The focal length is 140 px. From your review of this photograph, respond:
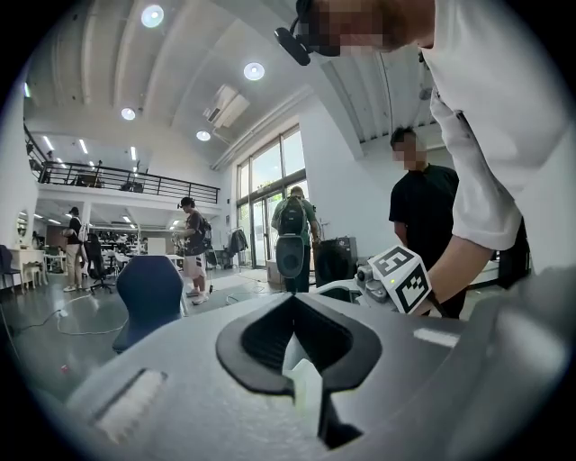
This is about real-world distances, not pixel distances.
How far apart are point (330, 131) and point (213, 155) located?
224.40 inches

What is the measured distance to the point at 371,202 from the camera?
2.301m

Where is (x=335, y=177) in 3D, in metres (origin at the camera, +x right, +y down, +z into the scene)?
(0.988, -1.090, 2.739)

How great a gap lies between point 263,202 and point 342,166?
2.803 m

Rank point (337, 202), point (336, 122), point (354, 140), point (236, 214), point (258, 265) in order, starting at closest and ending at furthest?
point (336, 122) → point (354, 140) → point (337, 202) → point (258, 265) → point (236, 214)

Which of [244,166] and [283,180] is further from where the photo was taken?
[244,166]

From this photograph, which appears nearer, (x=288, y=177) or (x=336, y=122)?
(x=336, y=122)

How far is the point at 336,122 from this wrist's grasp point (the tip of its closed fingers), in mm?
2142

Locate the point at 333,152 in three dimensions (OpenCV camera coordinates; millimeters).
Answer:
(988, -1701, 2734)

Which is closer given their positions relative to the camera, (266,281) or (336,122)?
(336,122)

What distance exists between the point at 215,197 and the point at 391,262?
22.729ft

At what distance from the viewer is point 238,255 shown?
5188mm

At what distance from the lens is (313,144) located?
3.045 m

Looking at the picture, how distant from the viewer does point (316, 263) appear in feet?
6.975

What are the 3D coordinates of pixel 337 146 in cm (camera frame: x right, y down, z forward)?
(106.3, -183.3, 266.7)

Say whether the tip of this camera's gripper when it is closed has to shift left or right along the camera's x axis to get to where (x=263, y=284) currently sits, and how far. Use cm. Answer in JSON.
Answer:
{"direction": "left", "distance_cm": 57.9}

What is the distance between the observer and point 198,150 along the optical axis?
5125mm

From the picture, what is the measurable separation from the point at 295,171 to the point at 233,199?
9.757 feet

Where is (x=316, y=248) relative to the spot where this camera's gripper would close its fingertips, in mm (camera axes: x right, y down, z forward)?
(422, 260, 2009)

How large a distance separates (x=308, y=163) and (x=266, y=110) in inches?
111.22

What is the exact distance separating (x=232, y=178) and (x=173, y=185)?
252.9 cm

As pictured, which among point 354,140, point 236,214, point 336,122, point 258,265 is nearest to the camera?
point 336,122

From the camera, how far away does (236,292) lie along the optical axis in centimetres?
233.3

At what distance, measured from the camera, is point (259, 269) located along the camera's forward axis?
4392mm

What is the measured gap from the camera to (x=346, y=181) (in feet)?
8.468

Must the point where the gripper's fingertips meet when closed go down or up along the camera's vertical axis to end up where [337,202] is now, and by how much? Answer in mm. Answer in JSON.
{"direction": "up", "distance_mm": 604}

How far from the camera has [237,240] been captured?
439.2 cm
